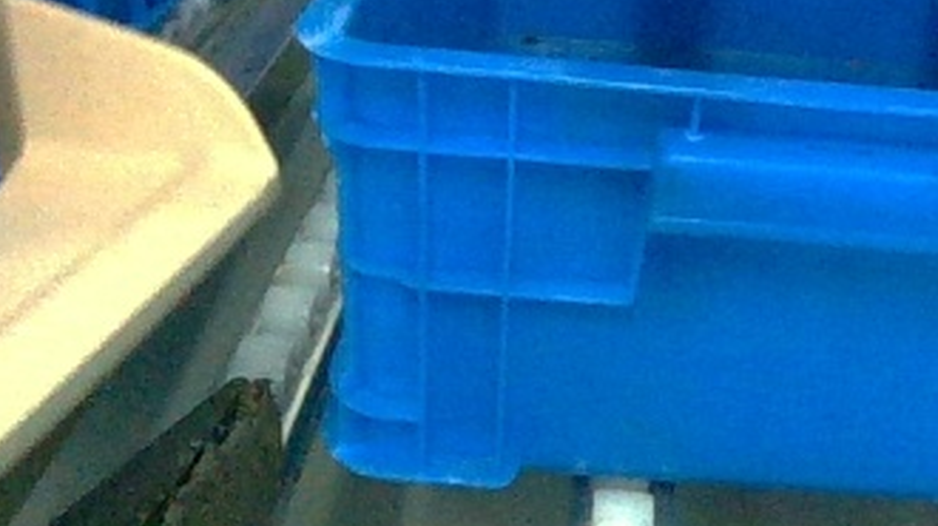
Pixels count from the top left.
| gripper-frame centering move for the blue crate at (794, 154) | Right: 4.0 cm, down: 9.3 cm. |
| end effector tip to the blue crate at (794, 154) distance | 21.1 cm. |
